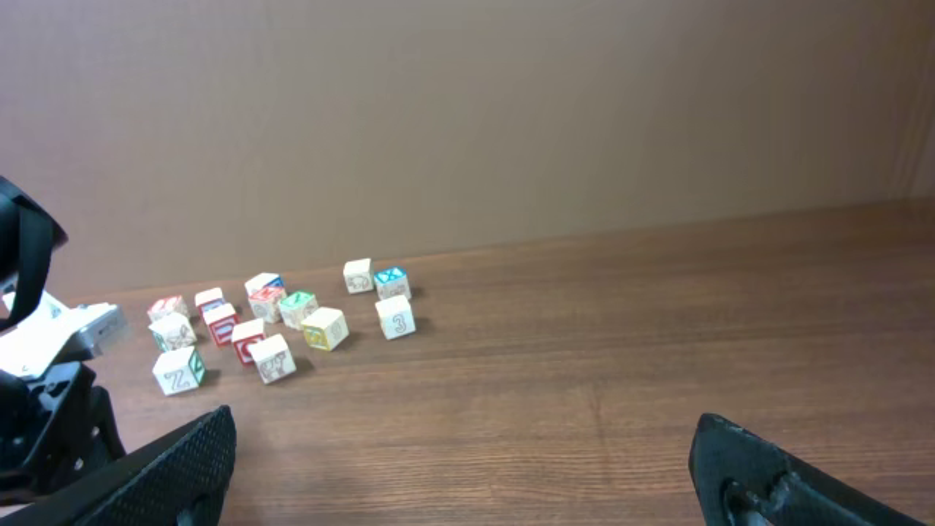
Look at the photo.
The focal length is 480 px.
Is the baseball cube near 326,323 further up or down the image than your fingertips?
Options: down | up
up
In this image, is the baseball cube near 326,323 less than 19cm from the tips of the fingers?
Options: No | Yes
No
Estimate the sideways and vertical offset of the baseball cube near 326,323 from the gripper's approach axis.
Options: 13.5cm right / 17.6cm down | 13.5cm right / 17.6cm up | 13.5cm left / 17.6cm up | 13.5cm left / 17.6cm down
13.5cm left / 17.6cm down
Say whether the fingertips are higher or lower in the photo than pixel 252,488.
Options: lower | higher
higher
